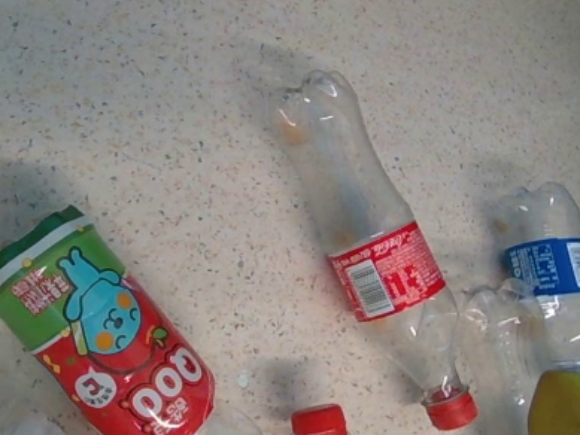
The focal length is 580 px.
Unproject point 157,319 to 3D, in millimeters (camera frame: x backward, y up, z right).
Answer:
(-279, -49, -64)

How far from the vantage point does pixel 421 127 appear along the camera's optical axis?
49.8cm

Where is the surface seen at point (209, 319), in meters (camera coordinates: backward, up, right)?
(-0.351, -0.061, -0.049)

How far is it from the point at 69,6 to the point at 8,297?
206mm

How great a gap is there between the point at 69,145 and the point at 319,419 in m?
0.213

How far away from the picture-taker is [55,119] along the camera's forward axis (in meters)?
0.334

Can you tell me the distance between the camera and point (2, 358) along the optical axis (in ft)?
0.938

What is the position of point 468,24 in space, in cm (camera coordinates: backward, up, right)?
(-57.8, 19.0, 17.5)

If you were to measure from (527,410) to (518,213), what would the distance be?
14.9cm

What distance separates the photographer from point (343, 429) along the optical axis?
32.8cm

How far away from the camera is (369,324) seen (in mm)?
376

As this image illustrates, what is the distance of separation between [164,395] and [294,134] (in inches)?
8.14

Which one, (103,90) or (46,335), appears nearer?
(46,335)

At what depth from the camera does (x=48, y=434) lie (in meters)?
0.238

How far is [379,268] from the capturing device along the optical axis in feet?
1.188

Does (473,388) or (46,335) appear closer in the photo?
(46,335)

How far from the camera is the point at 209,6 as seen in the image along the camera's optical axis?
418 mm

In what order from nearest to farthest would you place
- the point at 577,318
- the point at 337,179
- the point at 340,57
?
1. the point at 337,179
2. the point at 577,318
3. the point at 340,57

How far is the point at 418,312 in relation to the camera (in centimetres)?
36.4

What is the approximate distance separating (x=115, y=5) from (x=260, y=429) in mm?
289

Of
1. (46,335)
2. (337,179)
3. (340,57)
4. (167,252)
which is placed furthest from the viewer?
(340,57)

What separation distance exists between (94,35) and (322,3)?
0.668 ft
